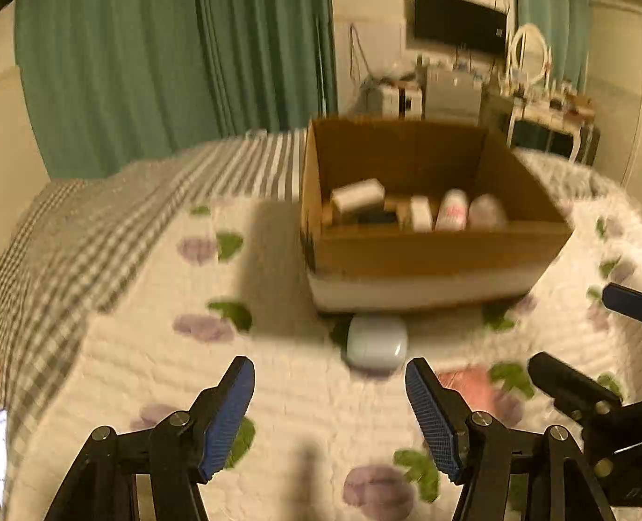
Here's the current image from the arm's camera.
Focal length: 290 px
[request] Give the pixel coordinates of a grey checked blanket. If it isn't there, say "not visible".
[reply] (106,231)
[request] How far is the point at (374,396) from me, looking through this camera (centimetres)? Leave out the unit.
[reply] 19.6
